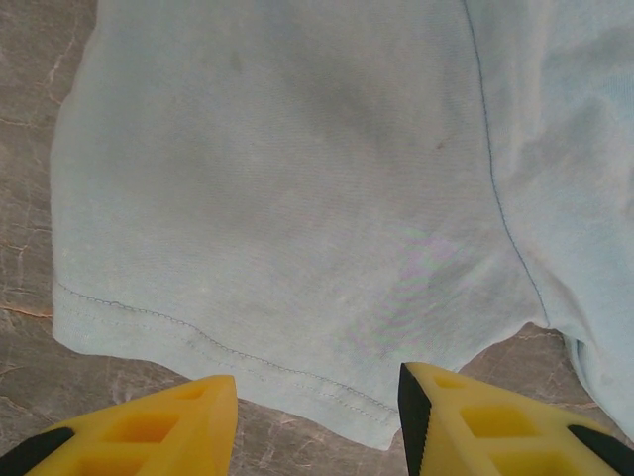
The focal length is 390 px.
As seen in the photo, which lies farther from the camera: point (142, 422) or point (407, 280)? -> Probably point (407, 280).
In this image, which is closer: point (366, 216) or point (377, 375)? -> Point (366, 216) is in front.
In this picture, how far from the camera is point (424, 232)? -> Looks like 14.6 centimeters.
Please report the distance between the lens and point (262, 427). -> Approximately 17.1 centimeters.
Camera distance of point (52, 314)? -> Looks like 14.4 centimeters.
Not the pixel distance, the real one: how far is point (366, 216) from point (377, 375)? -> Around 7.1 centimeters, point to point.
